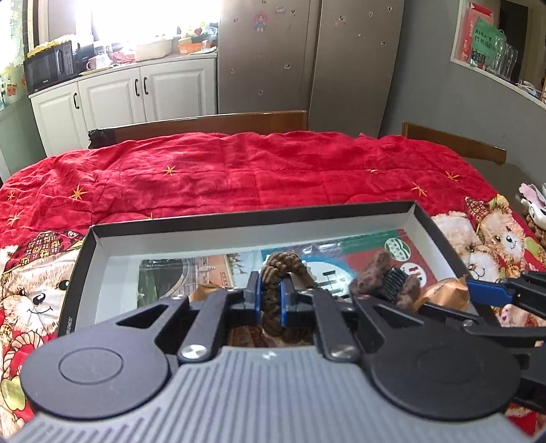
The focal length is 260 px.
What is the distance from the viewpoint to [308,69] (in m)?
1.037

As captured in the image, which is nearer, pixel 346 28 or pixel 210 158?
pixel 210 158

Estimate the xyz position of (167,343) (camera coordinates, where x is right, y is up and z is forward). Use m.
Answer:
(-0.033, -0.039, 0.070)

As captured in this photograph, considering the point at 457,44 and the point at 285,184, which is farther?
the point at 457,44

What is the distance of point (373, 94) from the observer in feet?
3.832

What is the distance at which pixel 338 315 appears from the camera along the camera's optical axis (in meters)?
0.084

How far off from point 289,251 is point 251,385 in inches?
6.75

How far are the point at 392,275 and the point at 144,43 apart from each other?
166.7cm

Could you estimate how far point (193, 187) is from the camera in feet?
0.939

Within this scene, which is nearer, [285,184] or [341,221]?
[341,221]

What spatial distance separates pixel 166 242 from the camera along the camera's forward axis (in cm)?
20.1

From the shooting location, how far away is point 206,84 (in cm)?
129.8

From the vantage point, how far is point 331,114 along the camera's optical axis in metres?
1.205

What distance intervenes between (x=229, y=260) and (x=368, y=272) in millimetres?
111

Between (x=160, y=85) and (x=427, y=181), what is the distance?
146.7cm

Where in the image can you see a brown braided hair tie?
(283,270)

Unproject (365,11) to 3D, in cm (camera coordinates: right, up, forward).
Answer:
(44.6, 100.2, 84.7)

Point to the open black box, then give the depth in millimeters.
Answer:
(252,218), 212 millimeters

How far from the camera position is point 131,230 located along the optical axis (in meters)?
0.191
